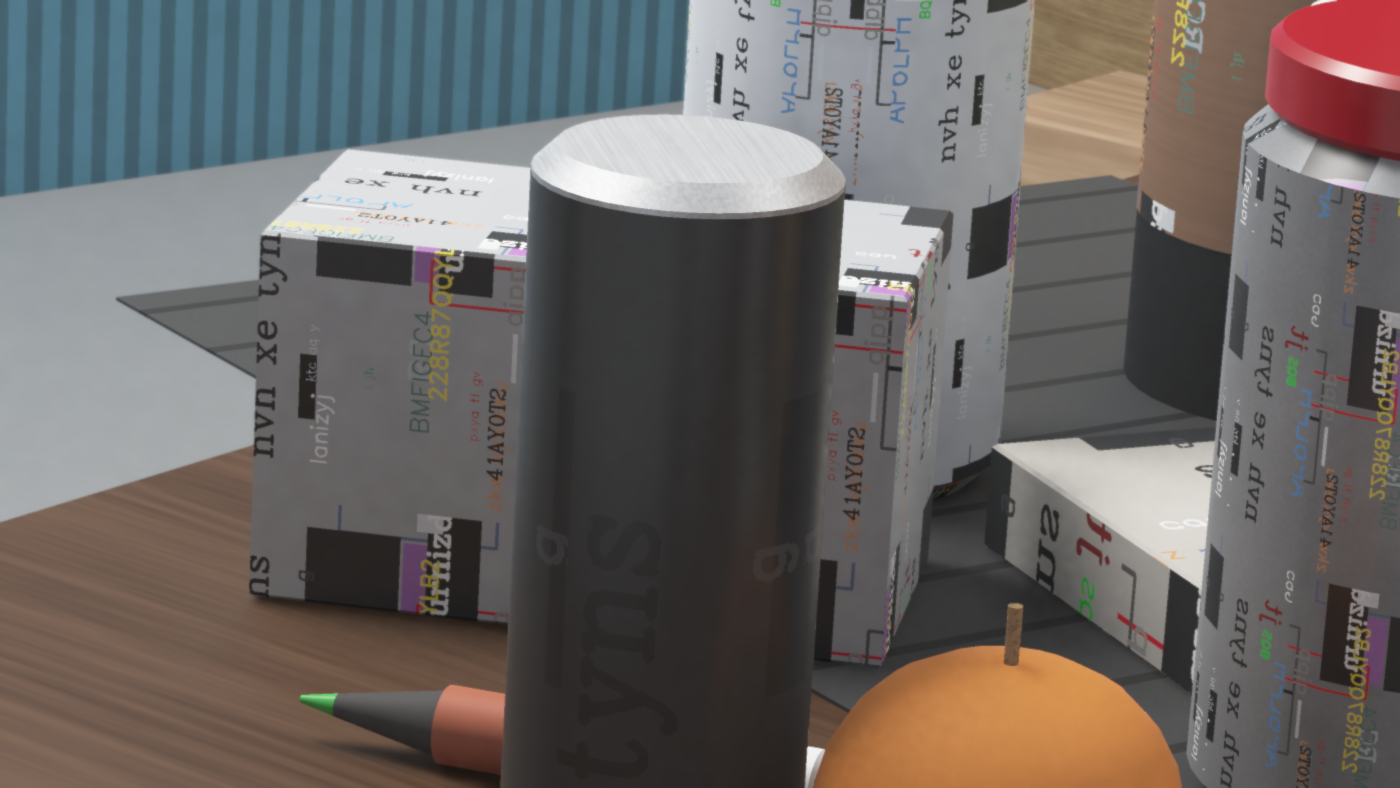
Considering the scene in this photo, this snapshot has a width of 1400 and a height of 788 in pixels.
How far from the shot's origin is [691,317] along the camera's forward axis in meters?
0.84

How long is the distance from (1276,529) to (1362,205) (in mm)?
64

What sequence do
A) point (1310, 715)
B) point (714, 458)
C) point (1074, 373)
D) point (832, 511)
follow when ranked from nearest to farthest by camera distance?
point (714, 458), point (1310, 715), point (832, 511), point (1074, 373)

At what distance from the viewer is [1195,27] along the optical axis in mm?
1163

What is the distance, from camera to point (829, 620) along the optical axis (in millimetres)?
1007

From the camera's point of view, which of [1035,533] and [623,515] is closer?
[623,515]

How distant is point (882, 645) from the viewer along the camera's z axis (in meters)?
1.01

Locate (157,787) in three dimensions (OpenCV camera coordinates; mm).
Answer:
(-99, 72, 929)

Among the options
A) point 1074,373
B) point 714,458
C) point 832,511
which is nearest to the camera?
point 714,458

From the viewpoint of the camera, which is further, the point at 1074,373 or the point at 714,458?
the point at 1074,373

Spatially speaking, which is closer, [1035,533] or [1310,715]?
[1310,715]

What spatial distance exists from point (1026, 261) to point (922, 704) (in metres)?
0.47

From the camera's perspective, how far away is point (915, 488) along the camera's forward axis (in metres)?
1.03

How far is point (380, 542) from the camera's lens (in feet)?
3.34

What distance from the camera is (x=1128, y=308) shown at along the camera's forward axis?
120.9 cm

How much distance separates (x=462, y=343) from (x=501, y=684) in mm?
68

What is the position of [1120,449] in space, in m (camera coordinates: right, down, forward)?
(0.089, 0.012, 1.077)

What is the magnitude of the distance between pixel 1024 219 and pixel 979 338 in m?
0.24

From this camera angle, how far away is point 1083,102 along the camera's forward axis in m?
2.34

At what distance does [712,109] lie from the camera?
42.82 inches

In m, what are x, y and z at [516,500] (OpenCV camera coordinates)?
(-0.031, 0.018, 0.872)

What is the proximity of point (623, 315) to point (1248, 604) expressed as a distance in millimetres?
146

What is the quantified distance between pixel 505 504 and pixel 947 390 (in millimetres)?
126
